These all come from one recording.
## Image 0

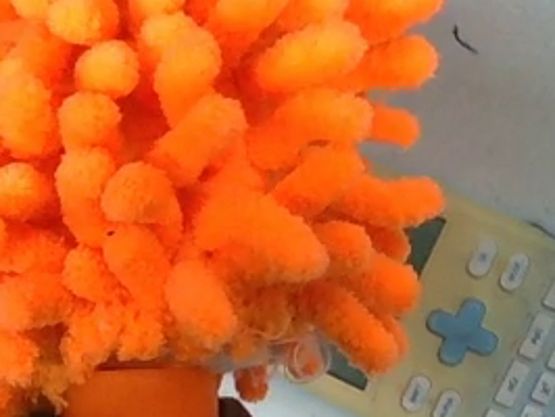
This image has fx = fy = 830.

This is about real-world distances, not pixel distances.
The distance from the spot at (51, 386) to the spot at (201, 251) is 2.9 cm.
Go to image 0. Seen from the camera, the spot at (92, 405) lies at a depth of 11.1 cm.
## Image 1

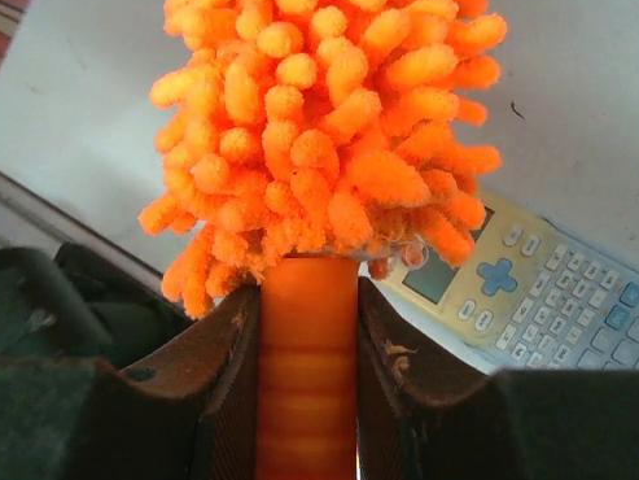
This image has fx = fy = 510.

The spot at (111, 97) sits 38.9 cm from the camera.
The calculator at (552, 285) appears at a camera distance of 26.3 cm.
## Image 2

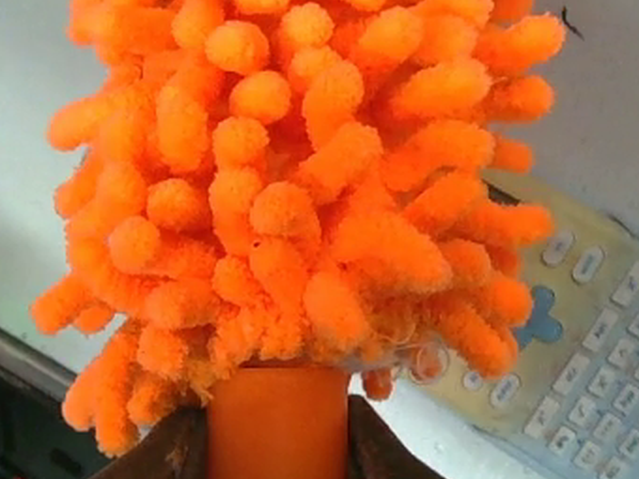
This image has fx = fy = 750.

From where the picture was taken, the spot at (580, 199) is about 24.7 cm away.
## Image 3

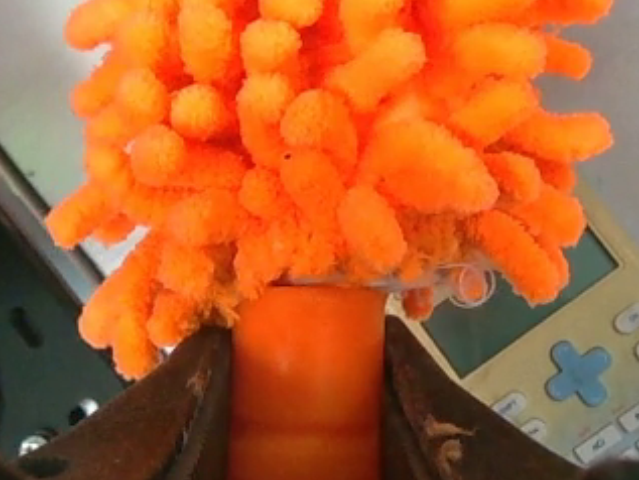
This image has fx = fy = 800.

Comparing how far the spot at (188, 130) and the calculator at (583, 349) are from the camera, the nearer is the spot at (188, 130).
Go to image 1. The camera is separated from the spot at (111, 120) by 38.7 cm.
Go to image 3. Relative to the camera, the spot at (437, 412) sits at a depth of 9.5 cm.
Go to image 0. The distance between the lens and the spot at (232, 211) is 10.9 cm.
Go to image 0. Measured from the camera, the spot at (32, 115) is 10.7 cm away.
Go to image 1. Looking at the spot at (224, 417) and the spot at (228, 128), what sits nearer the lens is the spot at (224, 417).
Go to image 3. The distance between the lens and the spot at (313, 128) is 10.5 cm.
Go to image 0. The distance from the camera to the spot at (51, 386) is 11.2 cm.
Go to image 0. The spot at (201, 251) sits 11.0 cm from the camera.
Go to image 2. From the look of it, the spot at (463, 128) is 11.3 cm from the camera.
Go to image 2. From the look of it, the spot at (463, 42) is 11.6 cm from the camera.
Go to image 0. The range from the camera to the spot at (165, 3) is 11.3 cm.
